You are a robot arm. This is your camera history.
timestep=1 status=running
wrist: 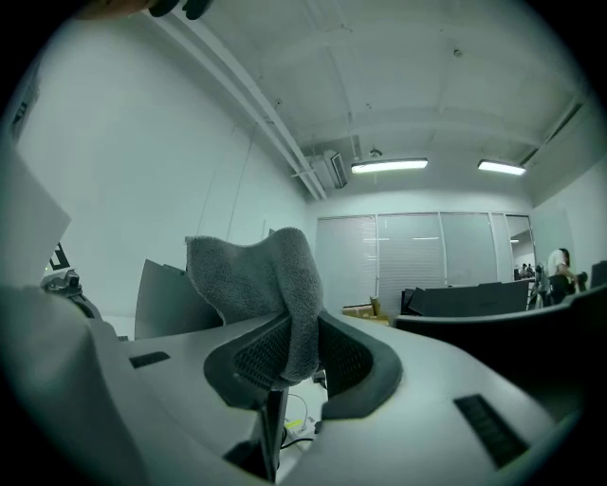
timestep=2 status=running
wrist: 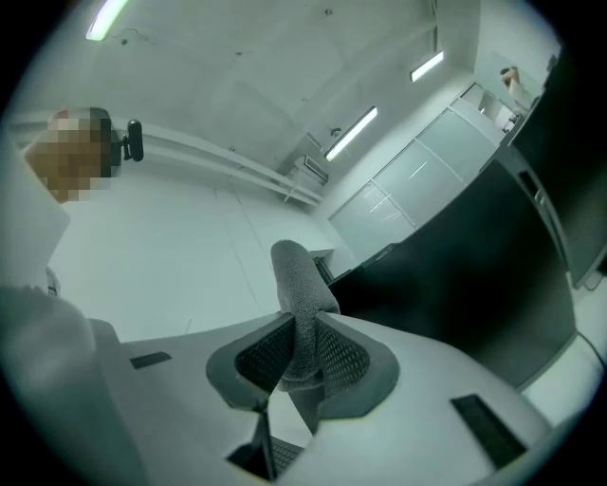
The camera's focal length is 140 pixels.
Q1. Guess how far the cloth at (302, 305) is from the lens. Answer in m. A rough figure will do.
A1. 0.1

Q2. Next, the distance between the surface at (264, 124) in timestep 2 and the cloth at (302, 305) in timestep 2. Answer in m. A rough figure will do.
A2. 2.6

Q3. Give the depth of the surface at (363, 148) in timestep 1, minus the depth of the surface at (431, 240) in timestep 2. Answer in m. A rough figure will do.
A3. 2.3

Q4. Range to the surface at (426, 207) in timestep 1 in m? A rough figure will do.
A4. 2.2

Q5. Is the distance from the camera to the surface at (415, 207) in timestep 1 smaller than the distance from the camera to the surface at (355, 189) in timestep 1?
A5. Yes.

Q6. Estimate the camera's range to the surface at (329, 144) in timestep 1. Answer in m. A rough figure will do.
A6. 2.5

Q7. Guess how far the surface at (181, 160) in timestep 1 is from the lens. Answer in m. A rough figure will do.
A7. 0.9

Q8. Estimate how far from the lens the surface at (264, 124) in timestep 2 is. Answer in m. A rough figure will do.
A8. 1.9

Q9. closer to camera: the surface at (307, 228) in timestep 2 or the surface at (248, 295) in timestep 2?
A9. surface at (248, 295) in timestep 2

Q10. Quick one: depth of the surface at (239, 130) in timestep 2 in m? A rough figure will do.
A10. 1.7

